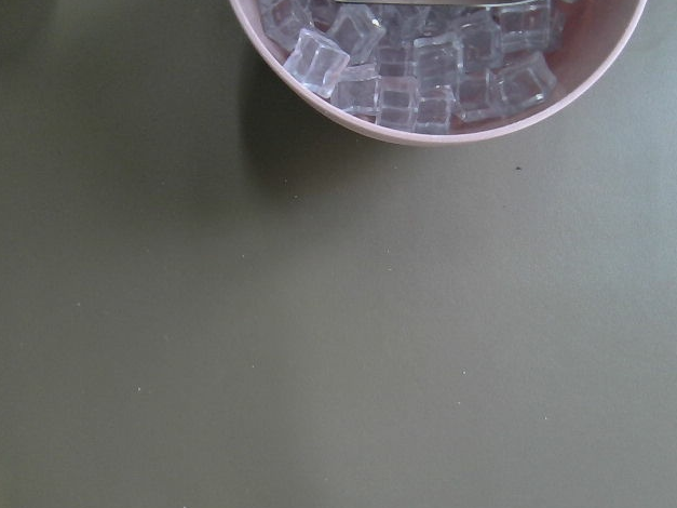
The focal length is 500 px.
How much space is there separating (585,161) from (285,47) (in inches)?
7.95

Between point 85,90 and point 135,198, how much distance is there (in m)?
0.073

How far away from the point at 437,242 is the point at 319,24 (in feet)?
0.476

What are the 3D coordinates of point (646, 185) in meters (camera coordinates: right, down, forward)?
(0.198, -0.044, 0.320)

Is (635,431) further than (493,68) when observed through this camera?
Yes

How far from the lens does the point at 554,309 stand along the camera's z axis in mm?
317

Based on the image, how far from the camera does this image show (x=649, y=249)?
320 mm

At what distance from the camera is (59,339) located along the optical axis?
30.5cm

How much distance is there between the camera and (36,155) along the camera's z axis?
1.005ft

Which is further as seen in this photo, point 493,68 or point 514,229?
point 514,229

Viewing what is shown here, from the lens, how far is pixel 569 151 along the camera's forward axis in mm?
319

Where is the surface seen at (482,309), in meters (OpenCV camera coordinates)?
(0.091, 0.035, 0.315)

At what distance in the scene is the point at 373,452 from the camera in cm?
31.2

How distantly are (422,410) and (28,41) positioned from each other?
1.098 feet

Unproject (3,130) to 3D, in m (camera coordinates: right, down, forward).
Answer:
(-0.205, -0.076, 0.306)

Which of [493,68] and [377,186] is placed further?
[377,186]

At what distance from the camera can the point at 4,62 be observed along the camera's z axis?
0.306 meters

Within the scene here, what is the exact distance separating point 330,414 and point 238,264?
11.0 centimetres

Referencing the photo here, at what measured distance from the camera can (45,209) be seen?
30.6 cm

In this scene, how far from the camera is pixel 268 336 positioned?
12.22 inches

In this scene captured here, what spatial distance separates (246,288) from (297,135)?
10.0cm
